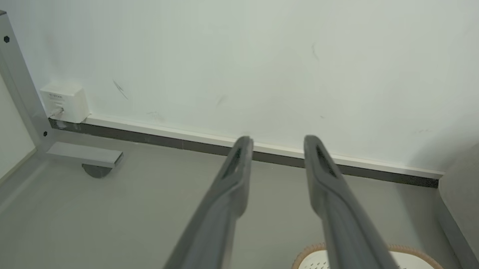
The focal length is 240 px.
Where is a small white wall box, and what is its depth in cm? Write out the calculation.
Location: (63, 101)
Opposite edges: (59, 82), (70, 122)
Apparent size = √((70 − 59)² + (122 − 82)²) = 41 px
Actual size ≈ 10.8 cm
Depth = focal length × actual size / apparent size = 240 × 10.8 / 41 = 63.2 cm
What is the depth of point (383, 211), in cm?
70.4
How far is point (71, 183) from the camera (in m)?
0.593
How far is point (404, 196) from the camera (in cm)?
76.8
